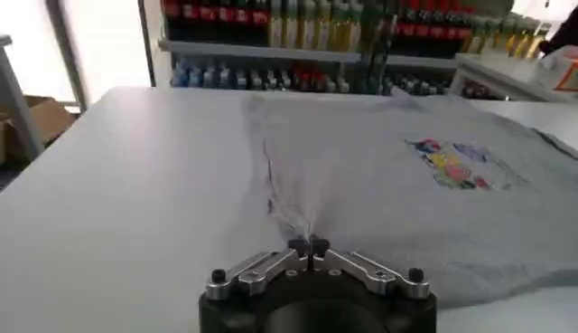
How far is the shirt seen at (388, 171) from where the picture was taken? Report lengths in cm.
roughly 41.4 cm
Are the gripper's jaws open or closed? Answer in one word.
Closed
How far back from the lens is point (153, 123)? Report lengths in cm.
roughly 48.2 cm
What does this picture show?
A robot gripper is pinching the edge of a grey garment with a colourful print, which is lying on a white table in front of shelves of bottles.
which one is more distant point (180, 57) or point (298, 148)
point (180, 57)
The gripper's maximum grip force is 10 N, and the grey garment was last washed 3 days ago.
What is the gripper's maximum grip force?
The gripper's maximum grip force is 10 N.
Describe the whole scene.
A grey piece of clothing with a colourful printed design is spread on a white table, and a black and silver gripper at the bottom of the view is holding its edge. Behind the table are shelves lined with rows of bottles, some dark with red labels and others yellowish. A brown cardboard box is partly visible at the left, and another white surface is at the right.
